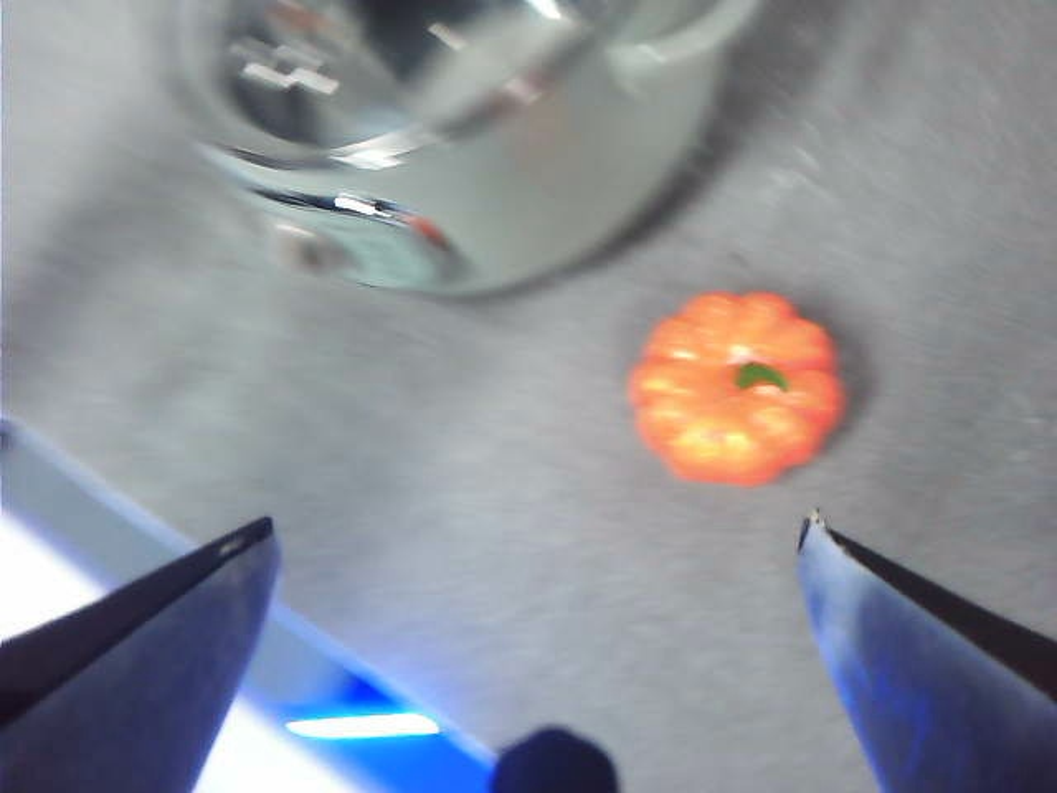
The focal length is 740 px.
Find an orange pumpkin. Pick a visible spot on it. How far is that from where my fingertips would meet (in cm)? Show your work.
Where the fingertips would meet: pixel (540, 537), depth ≈ 13.4 cm
Orange pumpkin: pixel (735, 387), depth ≈ 29.0 cm
Forward = object depth - fingertip depth = 29.0 - 13.4 = 15.6 cm
Right of the fingertips ≈ 7.6 cm
Down from the fingertips ≈ -2.9 cm
Straight-line distance = sqrt(forward^2 + right^2 + down^2) = sqrt(15.6^2 + 7.6^2 + (-2.9)^2) = 17.6 cm
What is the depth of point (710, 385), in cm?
29.3
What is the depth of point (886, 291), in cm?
33.1
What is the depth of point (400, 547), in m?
0.37
